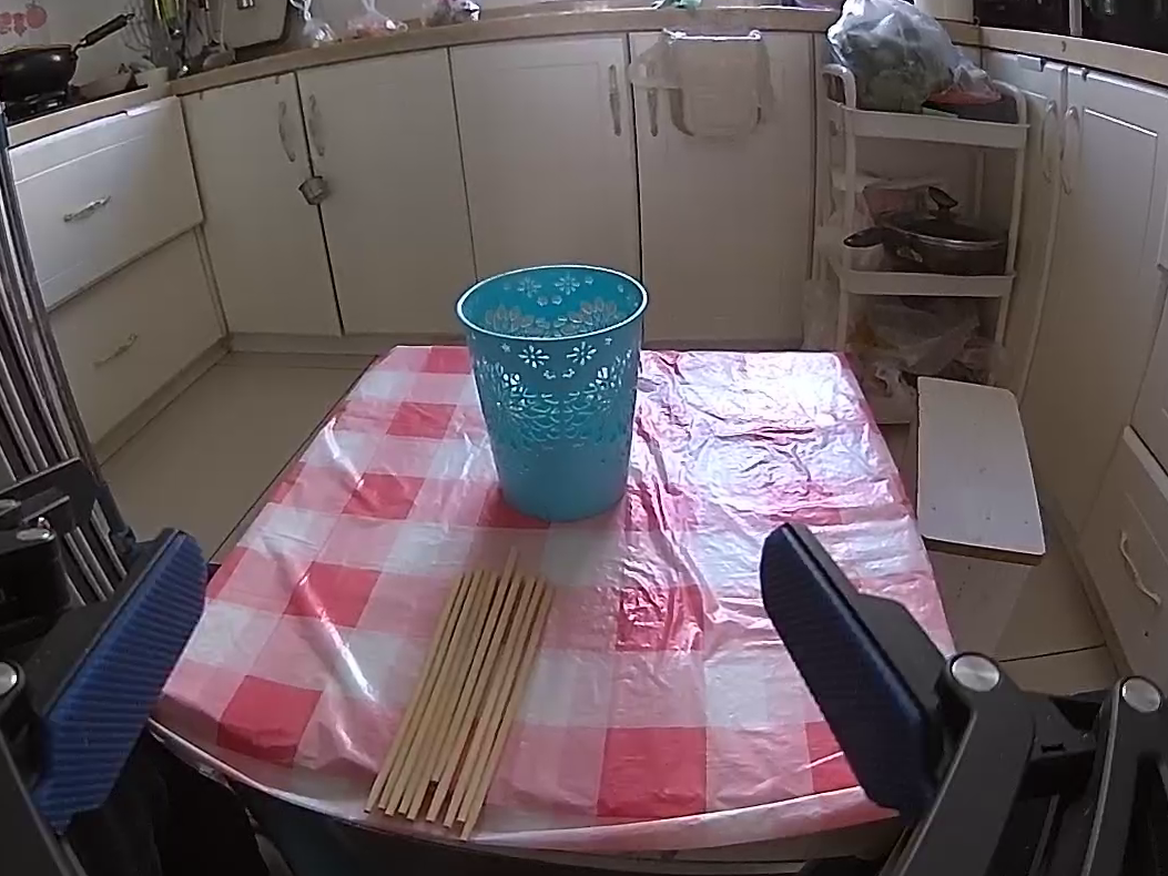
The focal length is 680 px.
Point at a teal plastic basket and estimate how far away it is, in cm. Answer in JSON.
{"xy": [548, 379], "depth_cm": 42.8}
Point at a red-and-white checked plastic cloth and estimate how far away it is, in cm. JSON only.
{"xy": [671, 725], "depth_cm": 31.5}
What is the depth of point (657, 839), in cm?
25.3
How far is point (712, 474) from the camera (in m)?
0.518
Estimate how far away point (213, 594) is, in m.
0.441
